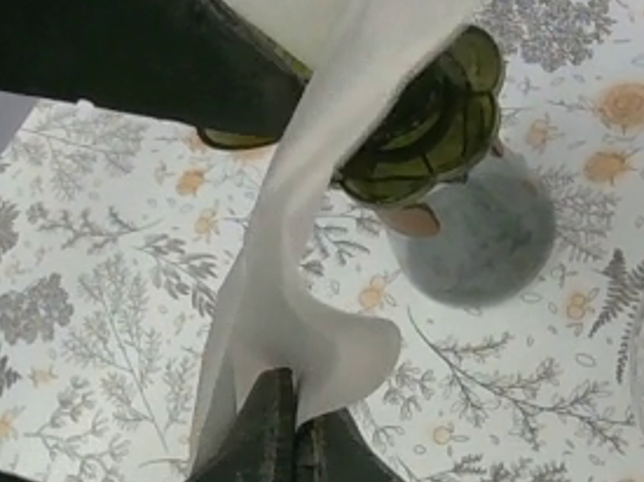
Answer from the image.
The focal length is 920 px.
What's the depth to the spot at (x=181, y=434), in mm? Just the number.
543
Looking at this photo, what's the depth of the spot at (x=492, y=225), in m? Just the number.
0.462
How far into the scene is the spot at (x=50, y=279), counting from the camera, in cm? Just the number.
64.6
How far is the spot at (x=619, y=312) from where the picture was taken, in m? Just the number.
0.462
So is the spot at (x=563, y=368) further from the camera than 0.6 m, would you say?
no
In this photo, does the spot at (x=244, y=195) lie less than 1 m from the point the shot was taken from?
yes
